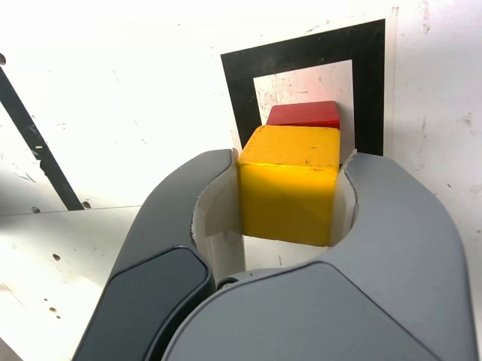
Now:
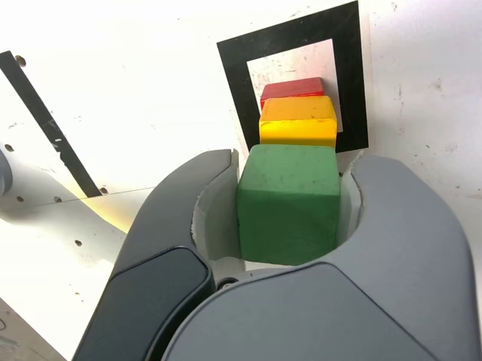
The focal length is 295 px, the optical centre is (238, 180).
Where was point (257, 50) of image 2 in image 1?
[266, 66]
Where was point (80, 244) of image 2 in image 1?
[58, 259]
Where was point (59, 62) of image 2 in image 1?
[43, 63]
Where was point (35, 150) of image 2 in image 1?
[13, 156]
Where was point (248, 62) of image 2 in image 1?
[255, 79]
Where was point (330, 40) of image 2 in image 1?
[349, 62]
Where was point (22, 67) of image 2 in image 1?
[2, 65]
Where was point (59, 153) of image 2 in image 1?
[39, 161]
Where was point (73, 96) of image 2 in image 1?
[57, 101]
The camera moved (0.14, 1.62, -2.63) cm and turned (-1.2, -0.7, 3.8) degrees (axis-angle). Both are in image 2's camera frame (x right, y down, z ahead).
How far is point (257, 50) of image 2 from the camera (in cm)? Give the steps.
Same point in image 1: (266, 66)
Lens distortion: small
Without the rotation = (266, 66) rotated by (1.2, 0.7, -3.8) degrees = (262, 57)
Disparity in y = 57 - 50 = 7 px, too small to triangulate
Depth by eye: about 21.1 cm
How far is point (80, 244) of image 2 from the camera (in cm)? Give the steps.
Same point in image 1: (58, 259)
Lens distortion: small
Without the rotation = (58, 259) rotated by (1.2, 0.7, -3.8) degrees = (69, 263)
Disparity in y = 263 - 244 = 19 px
Pixels from centre = 263 - 180 = 83 px
Depth = (focal length * move down - pixels from centre * move ahead) / disparity = (295 * 1.62 - 83 * (-2.63)) / 19 = (477.9 - (-218.29)) / 19 = 696.19 / 19 = 36.6 cm
